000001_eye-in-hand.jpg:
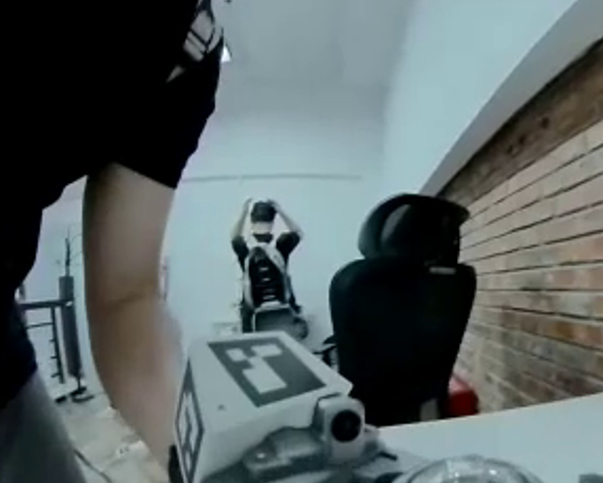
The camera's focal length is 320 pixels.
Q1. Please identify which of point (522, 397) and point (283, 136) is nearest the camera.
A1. point (522, 397)

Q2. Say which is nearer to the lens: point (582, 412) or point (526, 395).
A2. point (582, 412)

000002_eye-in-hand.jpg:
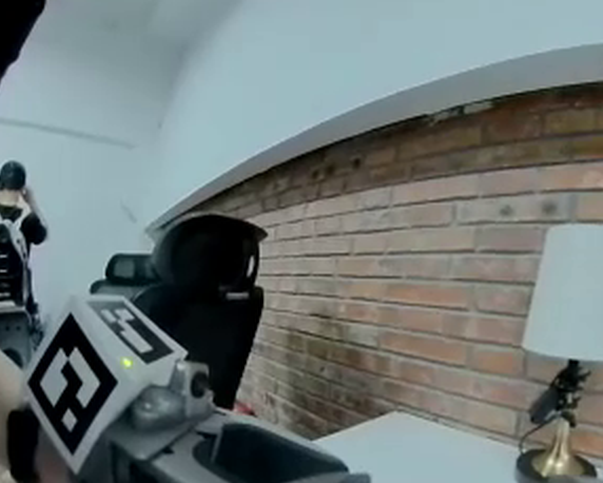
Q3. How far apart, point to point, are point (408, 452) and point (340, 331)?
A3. approx. 0.418 m

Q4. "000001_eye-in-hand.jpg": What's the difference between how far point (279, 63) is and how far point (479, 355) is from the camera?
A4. approx. 2.132 m

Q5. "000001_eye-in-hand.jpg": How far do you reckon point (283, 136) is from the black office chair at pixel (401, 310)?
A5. approx. 3.101 m

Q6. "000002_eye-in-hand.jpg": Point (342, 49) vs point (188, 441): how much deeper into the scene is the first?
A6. approx. 0.650 m

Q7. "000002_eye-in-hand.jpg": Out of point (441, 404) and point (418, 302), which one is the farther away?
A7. point (418, 302)

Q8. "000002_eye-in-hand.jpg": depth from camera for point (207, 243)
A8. approx. 0.753 m

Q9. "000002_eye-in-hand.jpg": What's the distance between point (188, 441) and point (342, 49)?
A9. approx. 0.895 m

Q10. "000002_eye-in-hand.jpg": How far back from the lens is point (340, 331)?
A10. approx. 0.838 m

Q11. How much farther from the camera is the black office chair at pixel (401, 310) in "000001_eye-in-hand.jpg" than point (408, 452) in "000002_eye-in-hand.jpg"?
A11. 0.240 m

